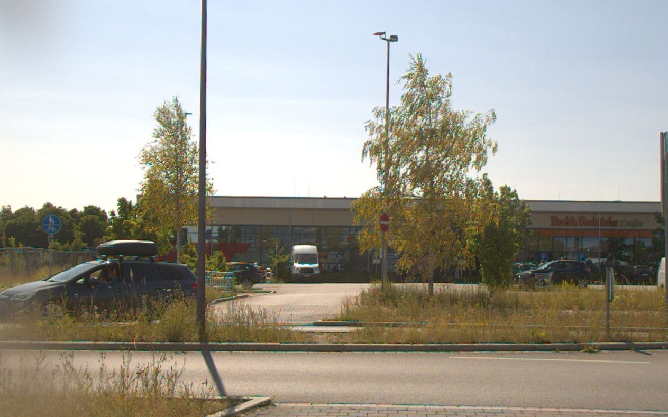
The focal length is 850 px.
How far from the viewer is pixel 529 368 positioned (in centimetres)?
1205

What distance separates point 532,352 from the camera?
13774 mm

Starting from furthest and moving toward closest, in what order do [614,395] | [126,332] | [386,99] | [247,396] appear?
[386,99] > [126,332] > [614,395] > [247,396]

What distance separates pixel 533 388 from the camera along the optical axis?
33.9 feet

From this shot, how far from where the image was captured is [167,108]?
30179 millimetres

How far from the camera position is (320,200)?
69709mm

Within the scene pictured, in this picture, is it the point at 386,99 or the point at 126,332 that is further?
the point at 386,99

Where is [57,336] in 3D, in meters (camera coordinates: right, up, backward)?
(-4.65, -2.06, -14.32)

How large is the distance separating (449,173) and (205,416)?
22324mm

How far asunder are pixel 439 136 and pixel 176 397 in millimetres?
20991

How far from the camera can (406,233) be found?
28299 millimetres

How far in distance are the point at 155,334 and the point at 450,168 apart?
713 inches

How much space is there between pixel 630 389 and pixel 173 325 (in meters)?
7.29

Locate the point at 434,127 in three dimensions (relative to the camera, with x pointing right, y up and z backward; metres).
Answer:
(3.33, 2.55, -28.39)

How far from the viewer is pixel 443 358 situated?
12893 millimetres

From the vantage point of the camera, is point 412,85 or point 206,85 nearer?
point 206,85

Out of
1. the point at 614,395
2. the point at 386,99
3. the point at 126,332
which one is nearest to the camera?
the point at 614,395

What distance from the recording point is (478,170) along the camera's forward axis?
93.7ft

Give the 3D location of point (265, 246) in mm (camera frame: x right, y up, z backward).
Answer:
(-5960, -3090, -73823)

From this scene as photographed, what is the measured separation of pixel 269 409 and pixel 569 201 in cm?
6511

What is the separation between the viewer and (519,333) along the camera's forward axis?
1466cm

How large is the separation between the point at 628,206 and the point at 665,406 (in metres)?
64.9
